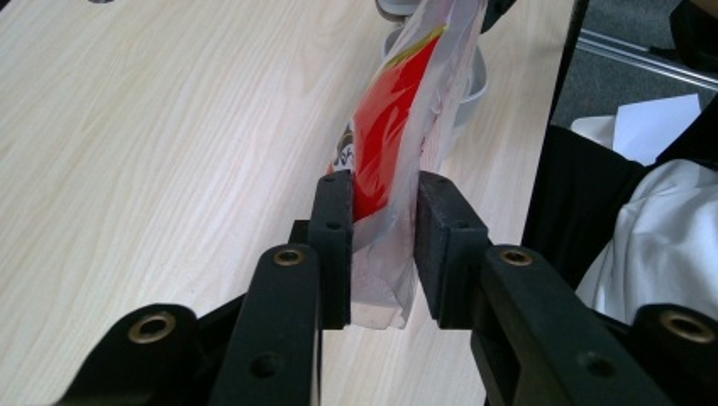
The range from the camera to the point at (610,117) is 99.1 centimeters.
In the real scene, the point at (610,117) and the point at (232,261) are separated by 107.8 centimeters, point to point.
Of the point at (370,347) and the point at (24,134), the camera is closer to the point at (370,347).
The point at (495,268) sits 7.4 centimeters from the camera.
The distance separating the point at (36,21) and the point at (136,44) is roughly 11.6 centimeters.
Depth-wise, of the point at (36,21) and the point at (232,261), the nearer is the point at (232,261).
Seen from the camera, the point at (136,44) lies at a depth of 39.3 centimeters.
